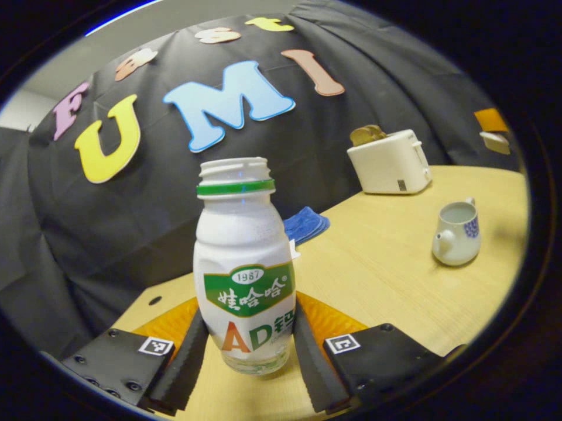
> Give me the range from the camera to point (240, 311). Measure in centimetres.
Approx. 7.8 centimetres
> Work out how far point (365, 278) is from the camera's viewpoint. Measure in centimetres.
Approx. 24.5 centimetres
> Not the pixel distance, the real one: how far is point (145, 191) from point (365, 278) in centimetres?
Approx. 61.8 centimetres
> How far does the camera sit from point (145, 191) in centimetres?
Approx. 46.8 centimetres
> camera to point (147, 164) distance pls
Measure in centimetres.
Approx. 45.7 centimetres
